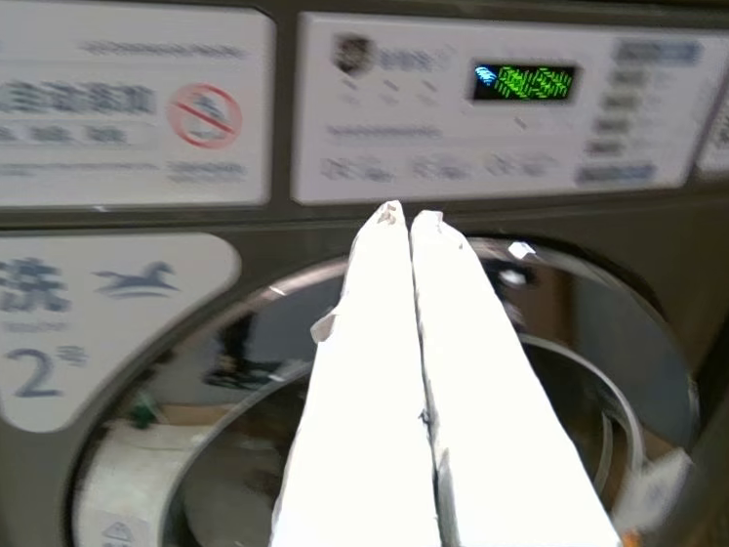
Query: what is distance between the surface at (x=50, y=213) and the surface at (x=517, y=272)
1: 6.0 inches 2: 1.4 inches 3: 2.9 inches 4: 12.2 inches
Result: 4
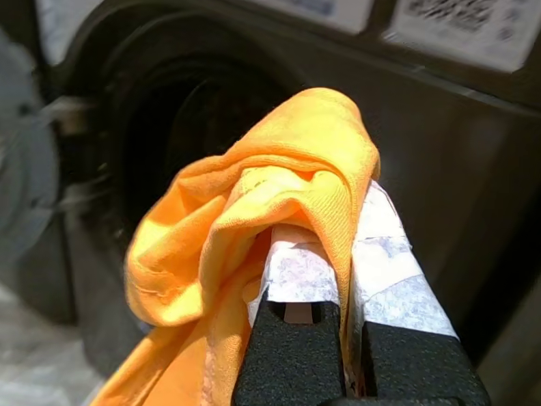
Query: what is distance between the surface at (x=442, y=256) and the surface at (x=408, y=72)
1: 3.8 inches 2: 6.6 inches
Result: 2
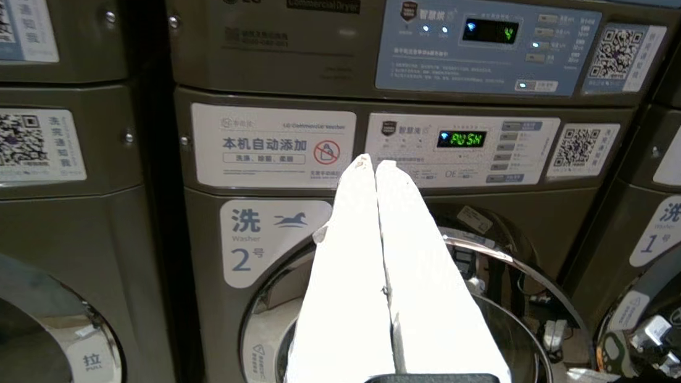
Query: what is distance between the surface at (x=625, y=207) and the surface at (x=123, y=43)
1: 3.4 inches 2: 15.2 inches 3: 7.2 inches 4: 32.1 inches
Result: 4
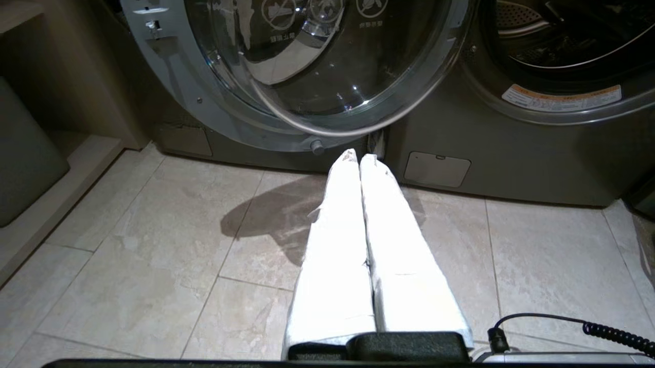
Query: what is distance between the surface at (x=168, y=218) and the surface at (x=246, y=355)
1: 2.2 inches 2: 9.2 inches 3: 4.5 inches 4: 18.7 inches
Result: 4
